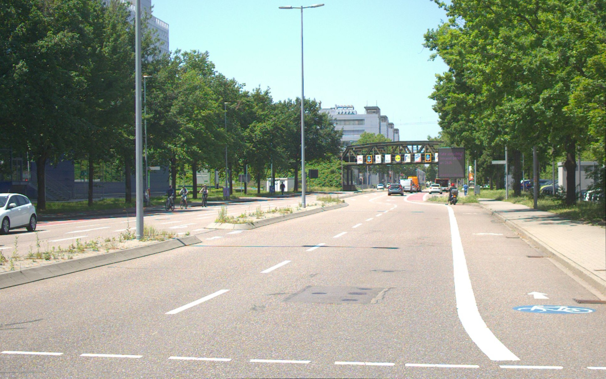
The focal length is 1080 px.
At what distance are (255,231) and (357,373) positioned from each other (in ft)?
77.8

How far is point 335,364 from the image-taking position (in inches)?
362

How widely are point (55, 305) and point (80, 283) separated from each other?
2998 mm

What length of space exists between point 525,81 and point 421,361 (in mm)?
35248

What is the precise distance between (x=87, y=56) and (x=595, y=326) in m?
56.4

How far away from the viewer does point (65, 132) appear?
6351cm

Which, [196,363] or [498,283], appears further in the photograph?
[498,283]

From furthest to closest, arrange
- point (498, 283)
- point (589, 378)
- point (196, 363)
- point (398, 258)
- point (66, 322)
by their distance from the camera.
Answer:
1. point (398, 258)
2. point (498, 283)
3. point (66, 322)
4. point (196, 363)
5. point (589, 378)

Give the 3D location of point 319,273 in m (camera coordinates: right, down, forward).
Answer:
(0.32, 1.51, 18.74)

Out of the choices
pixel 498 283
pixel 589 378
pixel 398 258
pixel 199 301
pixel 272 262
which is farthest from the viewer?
pixel 398 258

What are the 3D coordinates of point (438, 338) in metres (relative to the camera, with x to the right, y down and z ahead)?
(1.38, 1.51, 10.81)

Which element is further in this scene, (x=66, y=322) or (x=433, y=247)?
(x=433, y=247)

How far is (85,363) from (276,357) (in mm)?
1656

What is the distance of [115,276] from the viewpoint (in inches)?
687

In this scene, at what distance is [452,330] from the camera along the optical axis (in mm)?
11363

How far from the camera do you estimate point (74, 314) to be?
40.2 ft

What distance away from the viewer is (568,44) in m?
35.1

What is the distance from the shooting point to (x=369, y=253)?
23.6 m

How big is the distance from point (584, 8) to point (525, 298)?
22643 millimetres

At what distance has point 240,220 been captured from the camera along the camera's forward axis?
34.7 m

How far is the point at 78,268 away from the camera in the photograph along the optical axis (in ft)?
58.5

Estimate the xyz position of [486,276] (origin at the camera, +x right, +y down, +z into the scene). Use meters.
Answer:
(3.17, 1.54, 18.51)

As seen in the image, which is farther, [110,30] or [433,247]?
[110,30]
